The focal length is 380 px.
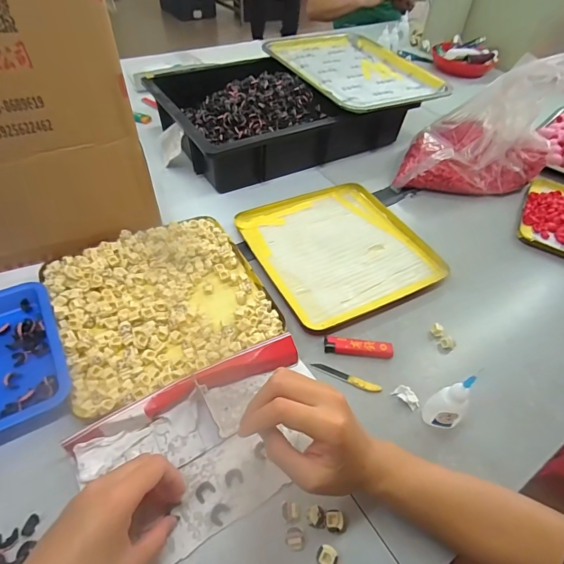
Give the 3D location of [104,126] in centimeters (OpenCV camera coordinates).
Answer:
(-21.5, -18.9, 45.9)

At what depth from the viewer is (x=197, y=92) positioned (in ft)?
2.425

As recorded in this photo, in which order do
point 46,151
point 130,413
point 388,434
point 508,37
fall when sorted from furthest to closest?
point 508,37
point 46,151
point 388,434
point 130,413

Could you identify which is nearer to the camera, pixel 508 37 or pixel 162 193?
pixel 162 193

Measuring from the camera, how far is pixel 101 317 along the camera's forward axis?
0.435 m

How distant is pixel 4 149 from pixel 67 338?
0.739ft

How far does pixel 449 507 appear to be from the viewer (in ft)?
0.980

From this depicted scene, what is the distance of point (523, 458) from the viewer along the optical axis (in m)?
0.363

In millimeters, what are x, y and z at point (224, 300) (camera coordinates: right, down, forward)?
(-76, 25, 500)

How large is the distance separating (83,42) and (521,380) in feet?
2.009

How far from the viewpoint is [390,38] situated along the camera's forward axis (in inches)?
40.81

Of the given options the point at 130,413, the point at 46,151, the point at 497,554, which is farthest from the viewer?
the point at 46,151

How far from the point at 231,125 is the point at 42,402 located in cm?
51.2

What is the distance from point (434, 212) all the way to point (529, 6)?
2.645 feet

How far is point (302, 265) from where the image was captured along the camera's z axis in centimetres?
53.7

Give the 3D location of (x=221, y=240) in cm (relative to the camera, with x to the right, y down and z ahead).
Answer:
(-8.6, -5.8, 53.2)

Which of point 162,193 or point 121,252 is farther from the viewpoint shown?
point 162,193

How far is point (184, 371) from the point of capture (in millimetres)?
397

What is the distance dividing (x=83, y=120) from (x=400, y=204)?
48.6cm

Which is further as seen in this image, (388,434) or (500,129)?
(500,129)

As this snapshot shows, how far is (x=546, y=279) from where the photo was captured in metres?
0.534

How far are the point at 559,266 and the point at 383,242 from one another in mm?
256

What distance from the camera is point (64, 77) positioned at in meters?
0.415
